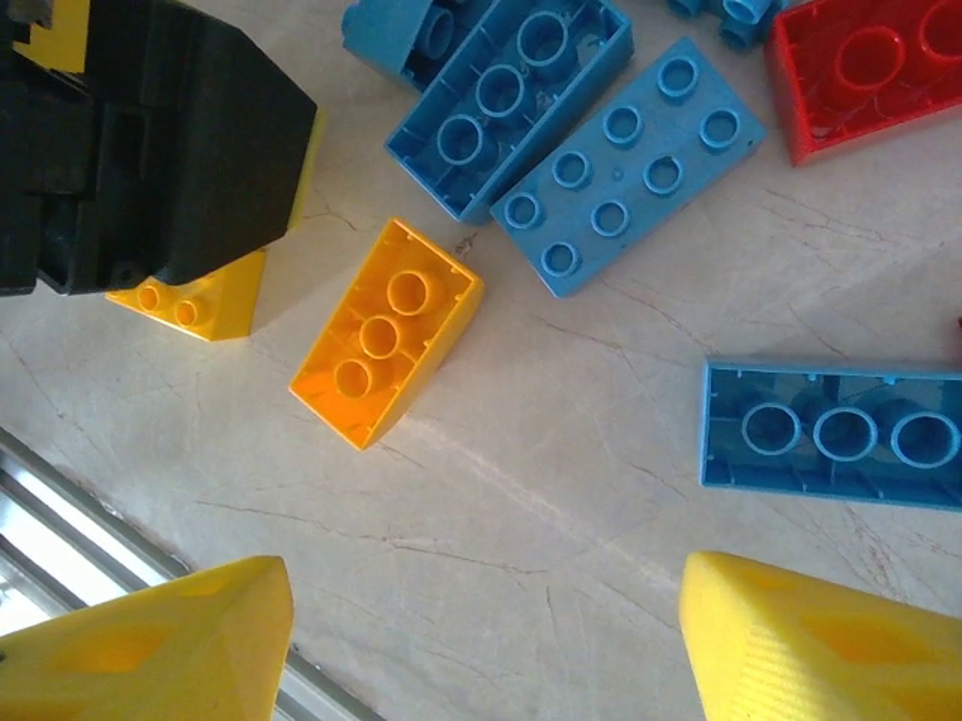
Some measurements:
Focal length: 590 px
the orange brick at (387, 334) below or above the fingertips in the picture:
above
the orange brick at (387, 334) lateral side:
left
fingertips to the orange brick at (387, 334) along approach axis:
94mm
